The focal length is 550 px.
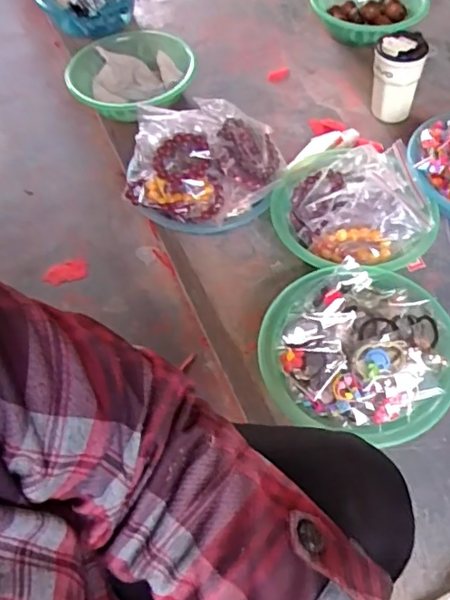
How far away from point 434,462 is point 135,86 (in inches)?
34.91

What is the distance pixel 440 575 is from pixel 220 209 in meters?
0.55

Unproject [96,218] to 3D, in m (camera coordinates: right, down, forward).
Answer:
(-0.267, -0.170, 1.174)

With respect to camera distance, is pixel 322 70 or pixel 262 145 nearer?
pixel 262 145

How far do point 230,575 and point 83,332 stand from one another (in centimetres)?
15.8

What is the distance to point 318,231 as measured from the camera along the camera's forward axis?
0.80 metres

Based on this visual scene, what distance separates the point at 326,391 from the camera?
0.65 meters

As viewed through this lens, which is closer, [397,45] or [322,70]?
[397,45]

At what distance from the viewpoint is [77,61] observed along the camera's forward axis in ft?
3.71

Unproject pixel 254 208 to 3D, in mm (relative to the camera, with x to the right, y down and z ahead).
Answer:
(45, -136, 825)

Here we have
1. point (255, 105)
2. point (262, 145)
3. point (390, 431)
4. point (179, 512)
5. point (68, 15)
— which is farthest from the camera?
point (68, 15)

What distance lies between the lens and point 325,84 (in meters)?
1.07

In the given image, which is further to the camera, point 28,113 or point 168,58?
point 28,113

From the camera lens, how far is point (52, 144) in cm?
140.5

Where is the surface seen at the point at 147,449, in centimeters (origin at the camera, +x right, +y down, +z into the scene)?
(-4.5, 8.7, 32.8)

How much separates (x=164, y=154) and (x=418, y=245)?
39.9 cm

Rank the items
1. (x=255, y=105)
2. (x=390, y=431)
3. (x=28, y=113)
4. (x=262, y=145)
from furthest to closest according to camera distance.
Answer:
(x=28, y=113) → (x=255, y=105) → (x=262, y=145) → (x=390, y=431)

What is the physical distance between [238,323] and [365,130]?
0.48m

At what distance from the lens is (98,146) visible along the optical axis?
1377mm

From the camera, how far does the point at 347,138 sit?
919mm

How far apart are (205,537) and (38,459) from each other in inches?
4.25

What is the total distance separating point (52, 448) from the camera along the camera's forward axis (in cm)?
27.6

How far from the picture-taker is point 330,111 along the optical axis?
104.6 centimetres
